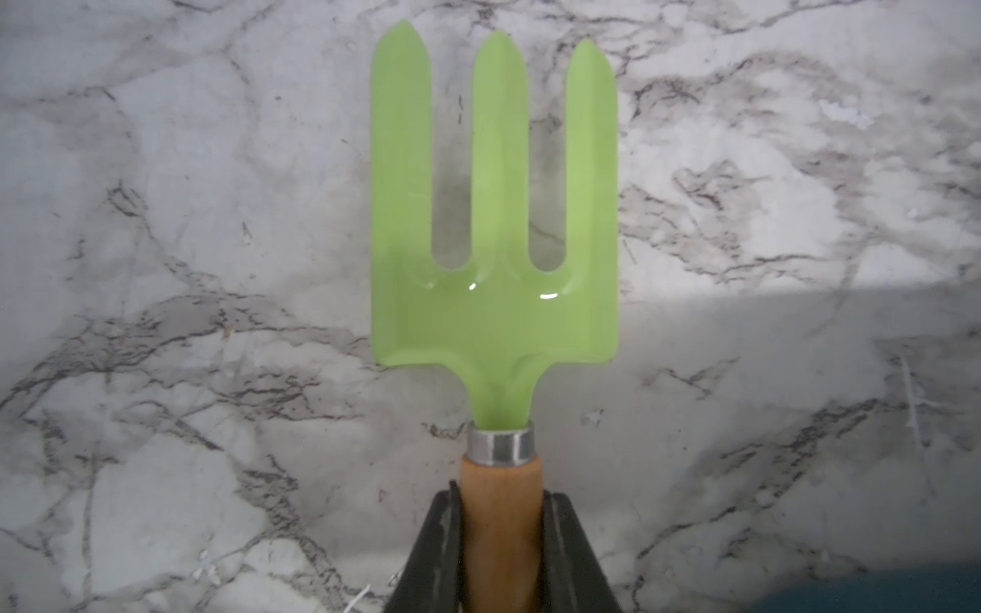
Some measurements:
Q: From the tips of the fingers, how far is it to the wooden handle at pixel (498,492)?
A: Roughly 23 mm.
